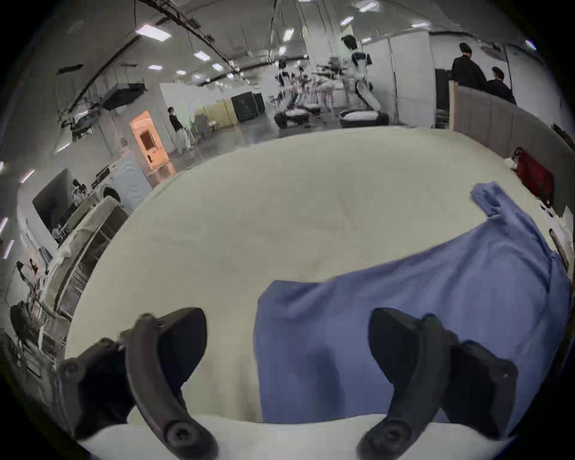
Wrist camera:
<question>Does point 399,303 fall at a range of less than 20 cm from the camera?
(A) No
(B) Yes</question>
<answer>(B)</answer>
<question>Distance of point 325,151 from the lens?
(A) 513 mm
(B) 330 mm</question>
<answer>(A)</answer>
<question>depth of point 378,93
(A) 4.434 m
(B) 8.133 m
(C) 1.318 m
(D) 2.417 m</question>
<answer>(D)</answer>
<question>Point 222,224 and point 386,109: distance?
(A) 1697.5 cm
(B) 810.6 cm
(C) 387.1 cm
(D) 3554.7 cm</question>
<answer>(C)</answer>
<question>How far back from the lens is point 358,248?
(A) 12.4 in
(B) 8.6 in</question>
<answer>(B)</answer>
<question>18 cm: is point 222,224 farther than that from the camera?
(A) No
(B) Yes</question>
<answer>(B)</answer>
